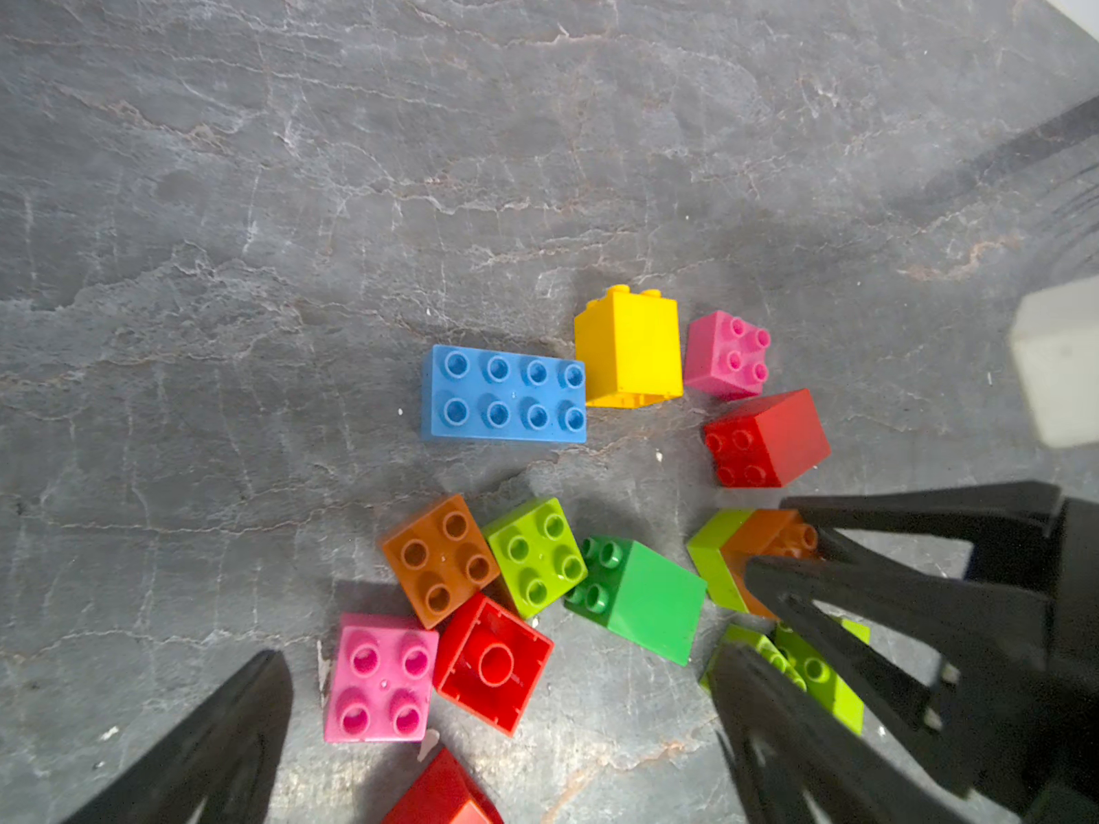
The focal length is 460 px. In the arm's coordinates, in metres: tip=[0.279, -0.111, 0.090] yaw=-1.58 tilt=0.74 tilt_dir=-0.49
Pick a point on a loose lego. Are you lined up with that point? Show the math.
Loose lego: at (537, 555)
Spot straight below the gripper: (423, 610)
Gap right in the picture: about 0.043 m
Gap up in the picture: about 0.013 m
Picture right, in the arm's axes = (cos(yaw), sin(yaw)) = (cos(-1.58), sin(-1.58)) = (-0.009, -1.000)
Picture up, in the arm's axes = (-sin(yaw), cos(yaw)) = (1.000, -0.009)
Move = gap right * picture right + gap up * picture up = 0.043 * (-0.009, -1.000) + 0.013 * (1.000, -0.009) = (0.013, -0.043) m
Target = tip + move = (0.279, -0.111) + (0.013, -0.043) = (0.292, -0.154) m
Distance to move = sqrt(0.013^2 + (-0.043)^2) = 0.045 m
Lined up (within 0.02 m)? 0.045 >= 0.02, so no
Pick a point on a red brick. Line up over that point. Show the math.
Red brick: at (494, 664)
Spot straight below the gripper: (423, 610)
Gap right in the picture: about 0.026 m
Gap up in the picture: about -0.020 m
Picture right, in the arm's axes = (cos(yaw), sin(yaw)) = (cos(-1.58), sin(-1.58)) = (-0.009, -1.000)
Picture up, in the arm's axes = (-sin(yaw), cos(yaw)) = (1.000, -0.009)
Move = gap right * picture right + gap up * picture up = 0.026 * (-0.009, -1.000) + (-0.020) * (1.000, -0.009) = (-0.020, -0.026) m
Target = tip + move = (0.279, -0.111) + (-0.020, -0.026) = (0.259, -0.137) m
Distance to move = sqrt((-0.020)^2 + (-0.026)^2) = 0.033 m
Lined up to begin with (within 0.02 m)? 0.033 >= 0.02, so no
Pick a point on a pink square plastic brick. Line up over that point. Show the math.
Pink square plastic brick: at (380, 678)
Spot straight below the gripper: (423, 610)
Gap right in the picture: about -0.013 m
Gap up in the picture: about -0.019 m
Picture right, in the arm's axes = (cos(yaw), sin(yaw)) = (cos(-1.58), sin(-1.58)) = (-0.009, -1.000)
Picture up, in the arm's axes = (-sin(yaw), cos(yaw)) = (1.000, -0.009)
Move = gap right * picture right + gap up * picture up = -0.013 * (-0.009, -1.000) + (-0.019) * (1.000, -0.009) = (-0.019, 0.013) m
Target = tip + move = (0.279, -0.111) + (-0.019, 0.013) = (0.260, -0.098) m
Distance to move = sqrt((-0.019)^2 + 0.013^2) = 0.023 m
Lined up to begin with (within 0.02 m)? 0.023 >= 0.02, so no
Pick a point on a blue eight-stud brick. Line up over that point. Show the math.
Blue eight-stud brick: at (503, 395)
Spot straight below the gripper: (423, 610)
Gap right in the picture: about 0.028 m
Gap up in the picture: about 0.069 m
Picture right, in the arm's axes = (cos(yaw), sin(yaw)) = (cos(-1.58), sin(-1.58)) = (-0.009, -1.000)
Picture up, in the arm's axes = (-sin(yaw), cos(yaw)) = (1.000, -0.009)
Move = gap right * picture right + gap up * picture up = 0.028 * (-0.009, -1.000) + 0.069 * (1.000, -0.009) = (0.069, -0.029) m
Target = tip + move = (0.279, -0.111) + (0.069, -0.029) = (0.348, -0.140) m
Distance to move = sqrt(0.069^2 + (-0.029)^2) = 0.075 m
Lined up to begin with (within 0.02 m)? 0.075 >= 0.02, so no
